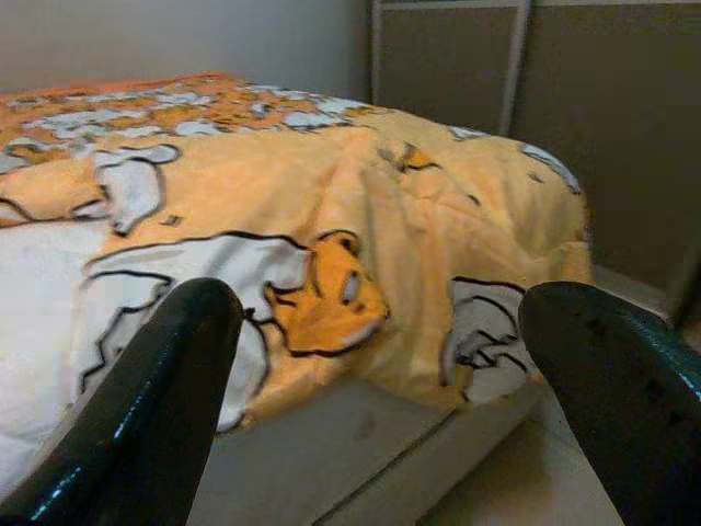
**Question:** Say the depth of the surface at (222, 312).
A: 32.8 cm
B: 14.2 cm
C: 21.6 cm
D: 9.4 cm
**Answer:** D

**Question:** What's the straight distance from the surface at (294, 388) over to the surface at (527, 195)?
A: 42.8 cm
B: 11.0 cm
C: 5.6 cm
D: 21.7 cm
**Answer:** A

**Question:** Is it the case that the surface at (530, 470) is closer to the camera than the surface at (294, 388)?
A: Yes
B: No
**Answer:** B

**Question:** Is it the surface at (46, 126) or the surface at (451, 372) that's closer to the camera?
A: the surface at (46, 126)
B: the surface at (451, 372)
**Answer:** B

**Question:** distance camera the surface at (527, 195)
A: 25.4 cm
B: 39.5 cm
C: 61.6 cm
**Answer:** C

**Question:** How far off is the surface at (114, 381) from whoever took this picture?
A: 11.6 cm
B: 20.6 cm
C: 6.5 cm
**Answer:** C

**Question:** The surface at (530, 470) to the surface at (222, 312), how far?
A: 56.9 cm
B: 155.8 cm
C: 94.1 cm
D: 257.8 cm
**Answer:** C

